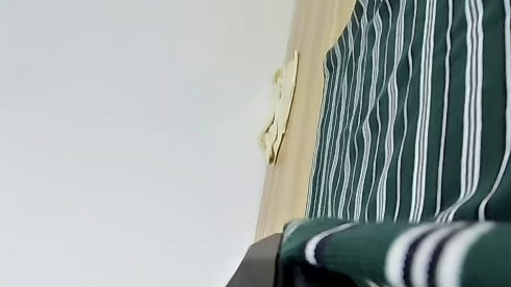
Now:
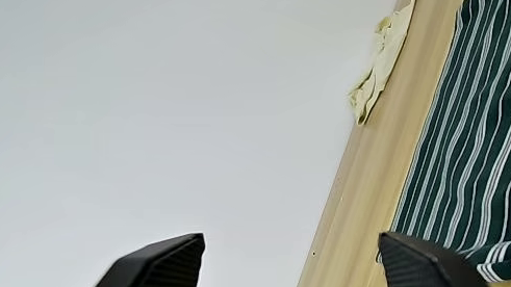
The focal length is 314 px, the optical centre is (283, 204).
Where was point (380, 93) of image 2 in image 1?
[282, 135]
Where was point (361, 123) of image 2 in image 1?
[271, 163]
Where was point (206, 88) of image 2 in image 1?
[113, 148]
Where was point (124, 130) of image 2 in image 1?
[21, 202]
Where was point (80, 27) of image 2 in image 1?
out of view
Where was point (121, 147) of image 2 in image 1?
[19, 220]
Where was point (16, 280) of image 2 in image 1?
out of view
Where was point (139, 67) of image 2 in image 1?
[35, 134]
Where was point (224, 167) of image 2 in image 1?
[142, 224]
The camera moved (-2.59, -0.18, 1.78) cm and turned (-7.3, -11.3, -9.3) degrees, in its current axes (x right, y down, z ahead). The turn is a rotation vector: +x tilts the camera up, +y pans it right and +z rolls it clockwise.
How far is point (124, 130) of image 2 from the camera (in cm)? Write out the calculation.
In image 1: (21, 202)
Lens distortion: small
With the camera's turn undone = (21, 202) rotated by (7.3, 11.3, 9.3) degrees = (115, 131)
Disparity in x = 115 - 124 = -9 px, too small to triangulate
Depth by eye ≈ 61.7 cm
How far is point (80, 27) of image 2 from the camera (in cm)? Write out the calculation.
In image 1: out of view, so can't triangulate
Depth by eye ≈ 60.2 cm
